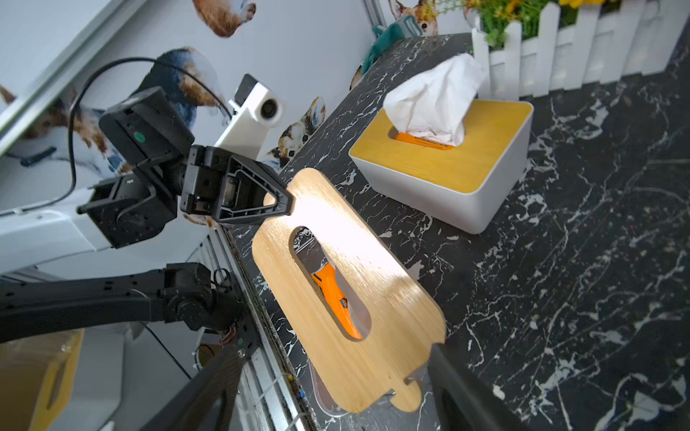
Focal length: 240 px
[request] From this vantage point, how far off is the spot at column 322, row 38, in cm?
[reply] 66.6
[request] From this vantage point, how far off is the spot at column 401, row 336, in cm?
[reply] 17.0
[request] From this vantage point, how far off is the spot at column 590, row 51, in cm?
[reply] 31.2
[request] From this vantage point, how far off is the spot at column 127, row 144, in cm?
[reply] 25.1
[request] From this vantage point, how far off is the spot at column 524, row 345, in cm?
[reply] 24.8
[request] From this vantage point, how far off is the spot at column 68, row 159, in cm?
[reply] 48.8
